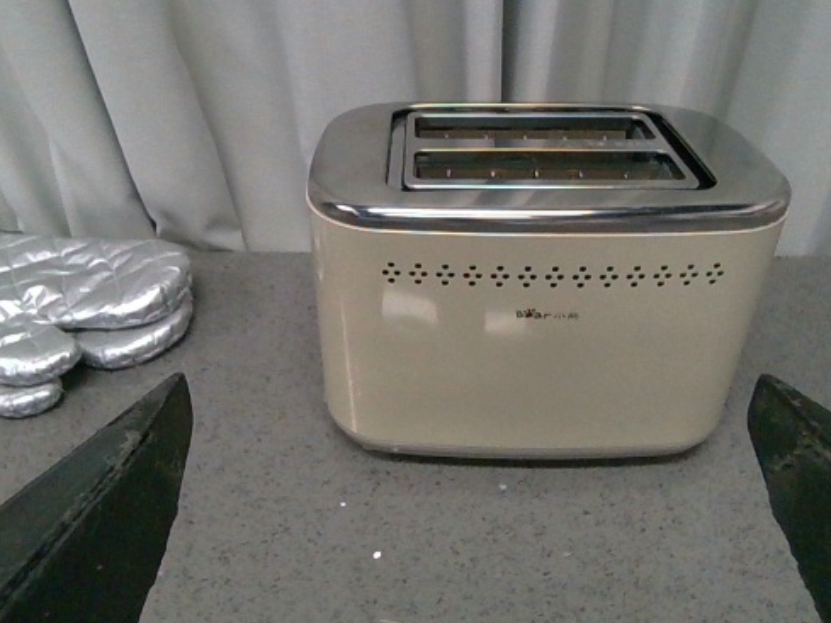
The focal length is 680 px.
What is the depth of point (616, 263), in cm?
32.7
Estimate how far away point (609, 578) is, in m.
0.350
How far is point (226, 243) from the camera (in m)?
0.619
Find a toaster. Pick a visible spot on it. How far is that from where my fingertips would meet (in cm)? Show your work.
Where the fingertips would meet: at (454, 392), depth ≈ 10.0 cm
Toaster: at (546, 286), depth ≈ 33.4 cm
Ahead = object depth − fingertip depth = 33.4 − 10.0 = 23.4 cm
Right of the fingertips ≈ 6.3 cm
Down from the fingertips ≈ 0.0 cm
Straight-line distance = √(ahead² + right² + down²) = √(23.4² + 6.3² + 0.0²) = 24.2 cm
